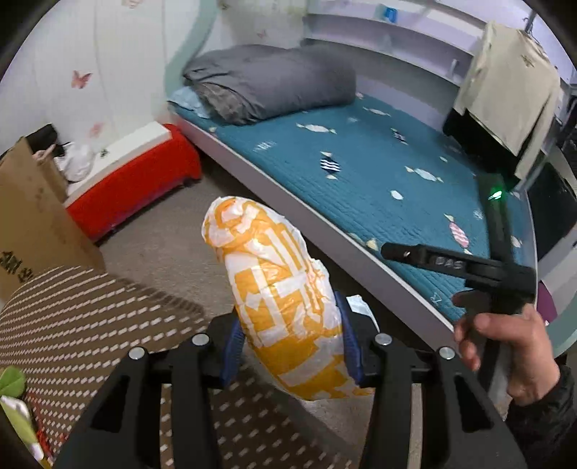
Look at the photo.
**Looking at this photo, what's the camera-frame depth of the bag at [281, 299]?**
about 93 mm

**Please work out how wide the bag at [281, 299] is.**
about 45 mm

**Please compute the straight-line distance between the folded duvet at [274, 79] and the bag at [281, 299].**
about 1020 mm

